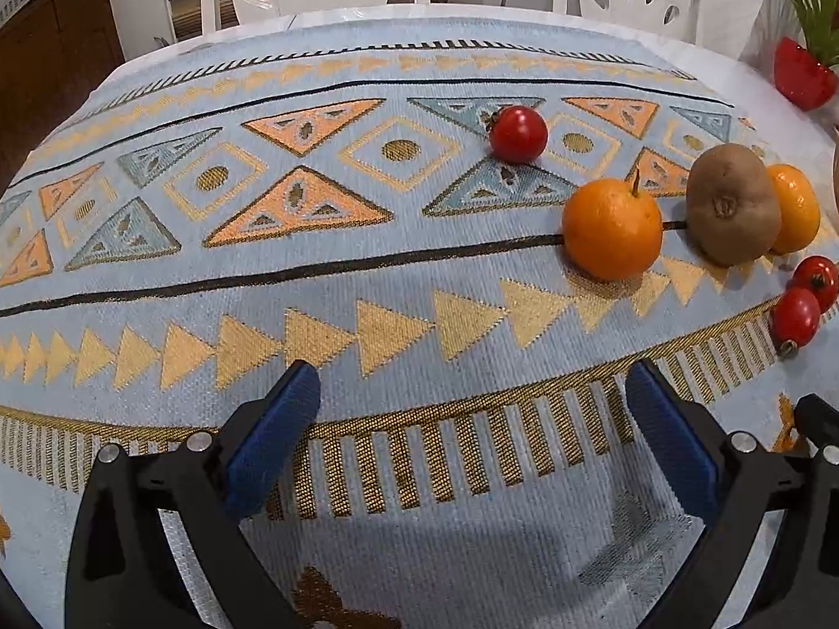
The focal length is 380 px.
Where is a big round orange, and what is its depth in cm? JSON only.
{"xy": [613, 221], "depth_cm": 12.9}
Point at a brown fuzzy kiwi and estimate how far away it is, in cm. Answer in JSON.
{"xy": [731, 199], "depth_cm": 14.2}
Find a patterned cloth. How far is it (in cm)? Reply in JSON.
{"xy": [237, 210], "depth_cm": 14.8}
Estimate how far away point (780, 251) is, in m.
0.172
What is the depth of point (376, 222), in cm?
15.3
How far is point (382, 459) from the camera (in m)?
0.099
